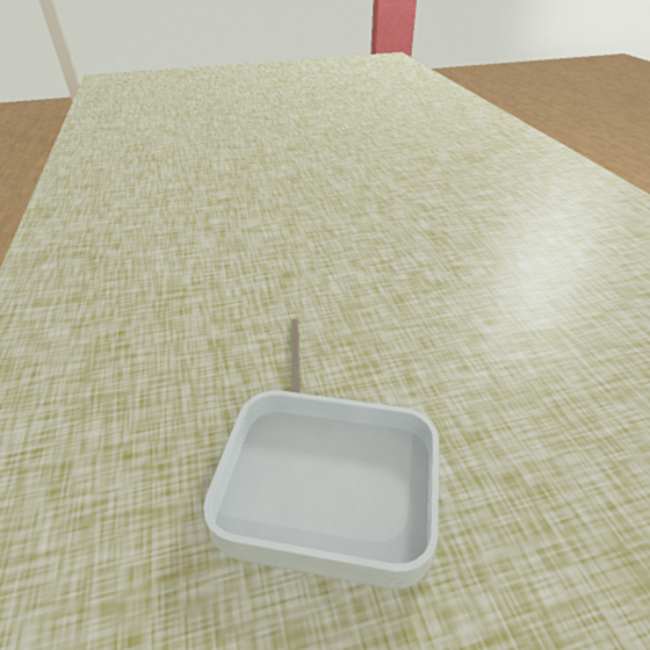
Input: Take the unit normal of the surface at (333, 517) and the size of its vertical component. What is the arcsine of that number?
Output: 90 degrees
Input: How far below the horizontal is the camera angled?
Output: 41 degrees
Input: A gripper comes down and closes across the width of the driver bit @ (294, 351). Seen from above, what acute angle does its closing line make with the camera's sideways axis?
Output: 3 degrees
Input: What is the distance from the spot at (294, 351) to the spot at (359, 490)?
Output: 0.124 m
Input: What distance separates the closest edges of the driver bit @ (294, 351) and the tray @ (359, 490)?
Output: 0.009 m
